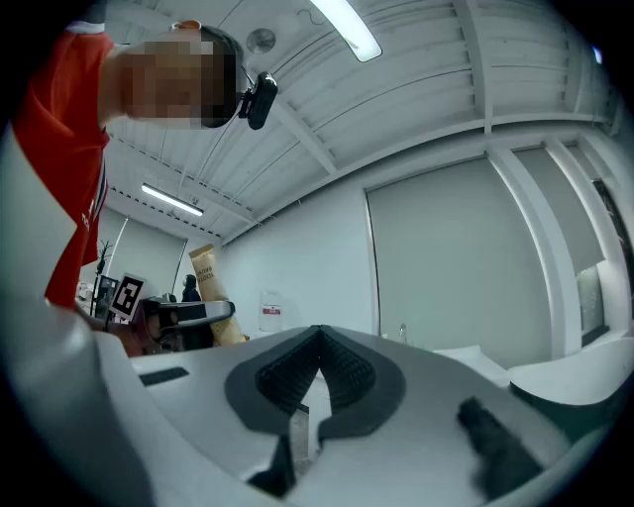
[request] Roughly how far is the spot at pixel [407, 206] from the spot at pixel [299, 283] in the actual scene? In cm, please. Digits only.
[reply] 139.8
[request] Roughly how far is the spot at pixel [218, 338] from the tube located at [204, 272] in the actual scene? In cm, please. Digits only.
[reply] 9.9
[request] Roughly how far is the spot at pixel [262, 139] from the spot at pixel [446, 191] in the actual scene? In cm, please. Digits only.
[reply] 199.9
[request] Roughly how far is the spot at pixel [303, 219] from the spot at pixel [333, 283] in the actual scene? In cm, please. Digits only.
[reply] 100.2
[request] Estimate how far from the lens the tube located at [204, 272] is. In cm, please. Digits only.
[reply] 19.7
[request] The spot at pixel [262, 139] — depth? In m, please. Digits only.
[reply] 1.380
